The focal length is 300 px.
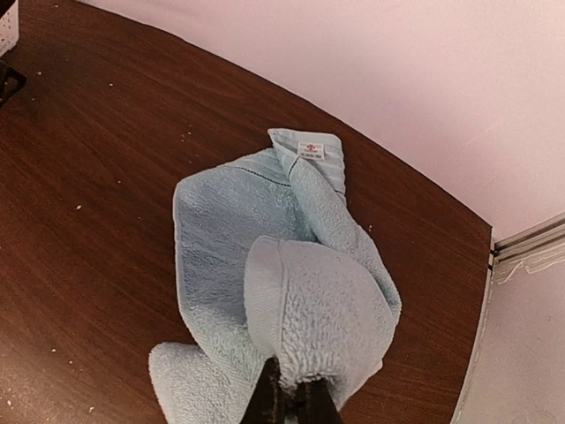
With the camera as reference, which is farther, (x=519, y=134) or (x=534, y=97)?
(x=519, y=134)

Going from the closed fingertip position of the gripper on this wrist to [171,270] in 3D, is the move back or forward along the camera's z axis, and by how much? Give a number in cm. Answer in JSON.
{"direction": "forward", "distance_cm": 18.1}

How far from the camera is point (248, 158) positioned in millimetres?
327

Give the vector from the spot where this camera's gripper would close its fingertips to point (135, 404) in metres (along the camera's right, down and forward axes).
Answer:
(-0.142, 0.126, 0.121)

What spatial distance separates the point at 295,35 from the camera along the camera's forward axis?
0.330m

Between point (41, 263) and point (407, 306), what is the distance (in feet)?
1.350

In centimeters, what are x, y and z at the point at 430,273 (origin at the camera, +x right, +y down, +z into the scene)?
(18.6, 8.2, 35.2)

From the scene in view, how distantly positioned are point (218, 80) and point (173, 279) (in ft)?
0.881

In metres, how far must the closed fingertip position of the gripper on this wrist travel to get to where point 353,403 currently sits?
0.240

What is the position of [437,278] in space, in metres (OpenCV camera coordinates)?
(0.197, 0.090, 0.352)

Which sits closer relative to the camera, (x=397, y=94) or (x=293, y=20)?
(x=293, y=20)

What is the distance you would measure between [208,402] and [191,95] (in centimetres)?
34.6

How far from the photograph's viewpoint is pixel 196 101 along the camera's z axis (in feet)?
1.169

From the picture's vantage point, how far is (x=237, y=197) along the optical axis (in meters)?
0.297

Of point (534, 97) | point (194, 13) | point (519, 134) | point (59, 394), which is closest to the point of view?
point (59, 394)

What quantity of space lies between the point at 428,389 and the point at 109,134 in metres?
0.491

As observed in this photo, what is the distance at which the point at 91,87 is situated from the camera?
32.3 cm

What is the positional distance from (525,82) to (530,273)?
11.92 inches

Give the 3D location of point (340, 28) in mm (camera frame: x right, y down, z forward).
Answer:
(61, -208, 297)

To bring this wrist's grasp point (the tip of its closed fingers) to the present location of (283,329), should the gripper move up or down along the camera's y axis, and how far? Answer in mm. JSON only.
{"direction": "up", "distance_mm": 19}

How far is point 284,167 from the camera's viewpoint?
12.61 inches

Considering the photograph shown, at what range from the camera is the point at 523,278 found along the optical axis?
0.370 meters

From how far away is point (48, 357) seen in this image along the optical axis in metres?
0.201

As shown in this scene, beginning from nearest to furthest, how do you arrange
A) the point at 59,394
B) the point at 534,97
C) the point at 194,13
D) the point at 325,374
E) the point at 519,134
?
the point at 325,374 → the point at 59,394 → the point at 534,97 → the point at 519,134 → the point at 194,13

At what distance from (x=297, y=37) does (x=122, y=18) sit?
1.050 feet

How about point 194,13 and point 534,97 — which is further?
point 194,13

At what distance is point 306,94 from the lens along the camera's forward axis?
1.313 feet
